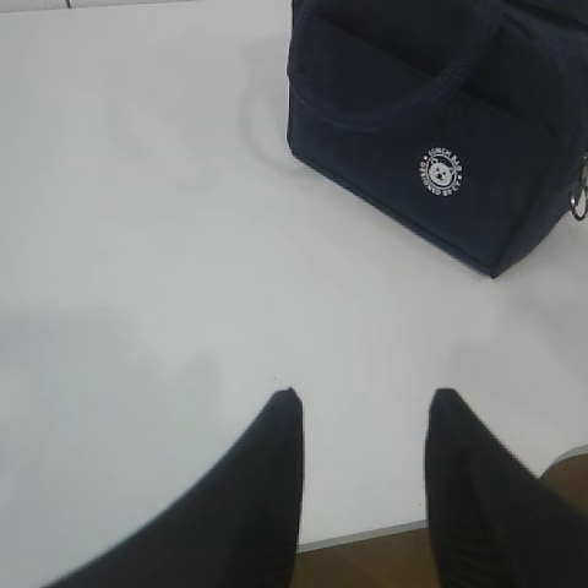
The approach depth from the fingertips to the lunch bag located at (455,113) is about 28.6 centimeters.
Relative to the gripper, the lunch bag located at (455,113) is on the right.
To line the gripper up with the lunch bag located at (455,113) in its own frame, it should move 5.8 centimeters right and 3.5 centimeters up.
